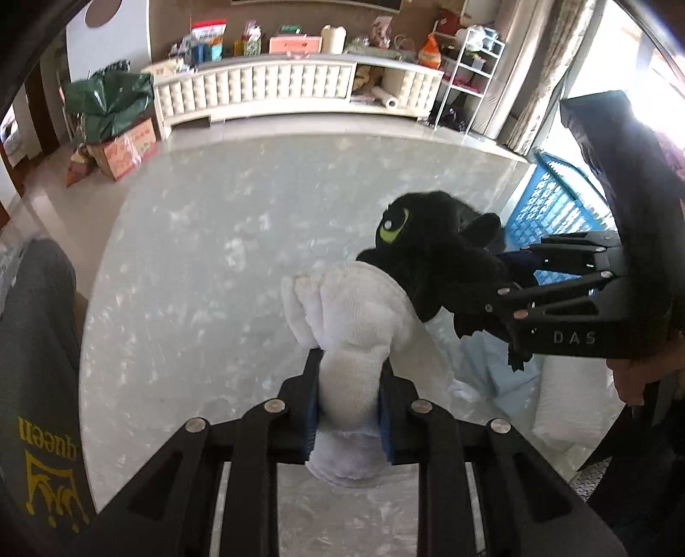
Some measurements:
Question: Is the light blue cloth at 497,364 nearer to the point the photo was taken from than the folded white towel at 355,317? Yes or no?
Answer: No

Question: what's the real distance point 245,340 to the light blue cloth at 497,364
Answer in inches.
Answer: Straight line: 8.9 inches.

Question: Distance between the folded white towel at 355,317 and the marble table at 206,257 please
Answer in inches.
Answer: The distance is about 7.6 inches.

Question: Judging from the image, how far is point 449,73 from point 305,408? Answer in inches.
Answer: Best guess: 70.2 inches.

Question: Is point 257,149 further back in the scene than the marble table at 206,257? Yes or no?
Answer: Yes

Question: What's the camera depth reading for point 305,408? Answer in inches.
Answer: 3.0 inches.

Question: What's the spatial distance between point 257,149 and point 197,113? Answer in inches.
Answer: I'd say 45.6 inches.

